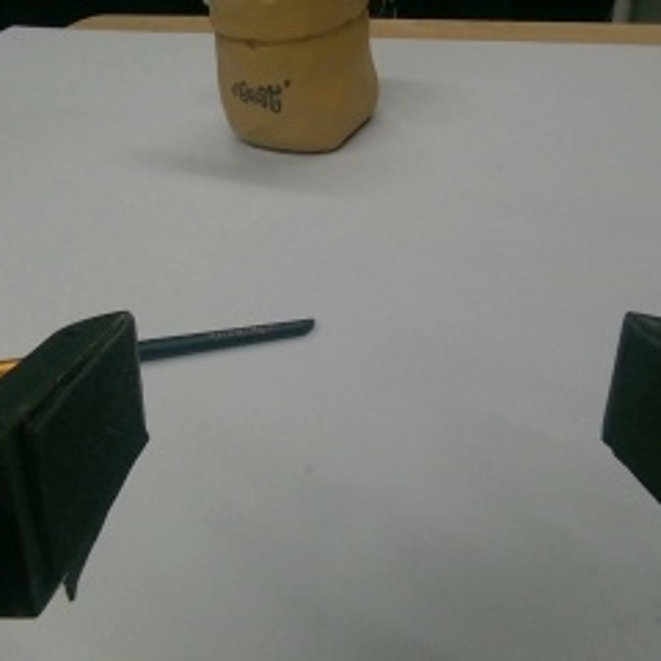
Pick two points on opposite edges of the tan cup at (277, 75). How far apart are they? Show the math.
Real span ~ 8.0 cm
Edges: (218, 75), (375, 75)
Span in pixels = 375 - 218 = 157 px
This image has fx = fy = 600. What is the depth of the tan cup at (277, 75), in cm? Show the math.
Distance = focal length * real span / span in pixels = 600 * 8.0 / 157 = 30.6 cm
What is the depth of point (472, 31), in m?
0.47
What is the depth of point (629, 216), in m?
0.24
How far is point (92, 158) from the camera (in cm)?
35.7
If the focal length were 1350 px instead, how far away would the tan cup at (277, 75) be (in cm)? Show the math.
Distance = focal length * real span / span in pixels = 1350 * 8.0 / 157 = 68.8 cm
